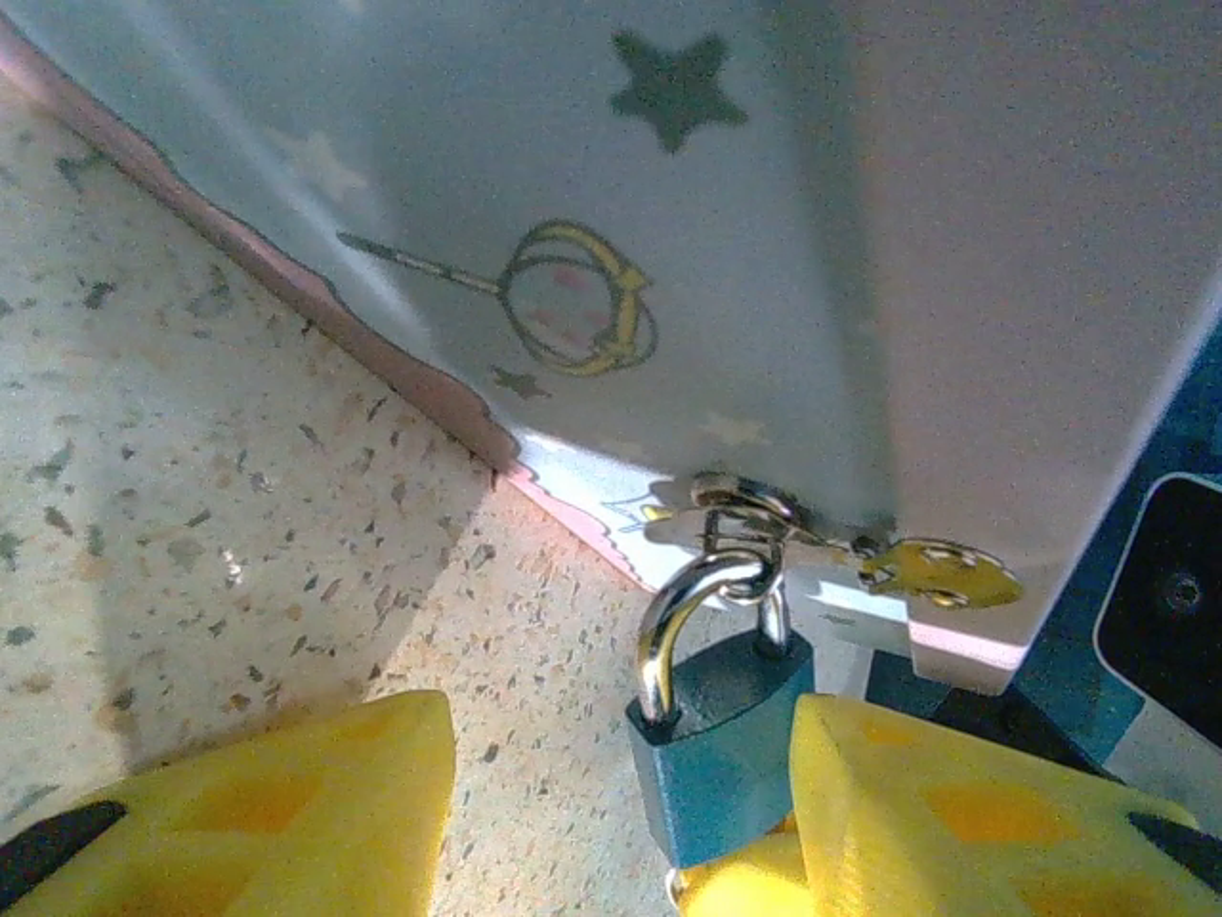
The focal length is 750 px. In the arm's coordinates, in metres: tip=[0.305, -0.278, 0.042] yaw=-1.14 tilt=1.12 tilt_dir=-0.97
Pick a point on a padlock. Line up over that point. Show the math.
Padlock: pixel (711, 717)
Spot straight below the gripper: (621, 730)
Offset right in the image ~ 0.001 m
Offset up in the image ~ 0.005 m
Image right, in the arm's axes = (cos(yaw), sin(yaw)) = (cos(-1.14), sin(-1.14)) = (0.418, -0.909)
Image up, in the arm's axes = (-sin(yaw), cos(yaw)) = (0.909, 0.418)
Move = offset right * image right + offset up * image up = 0.001 * (0.418, -0.909) + 0.005 * (0.909, 0.418) = (0.005, 0.001) m
Goal = tip + move = (0.305, -0.278) + (0.005, 0.001) = (0.310, -0.277) m
Length of the move = sqrt(0.005**2 + 0.001**2) = 0.005 m
Lined up before the move (within 0.02 m)? 0.005 < 0.02, so yes
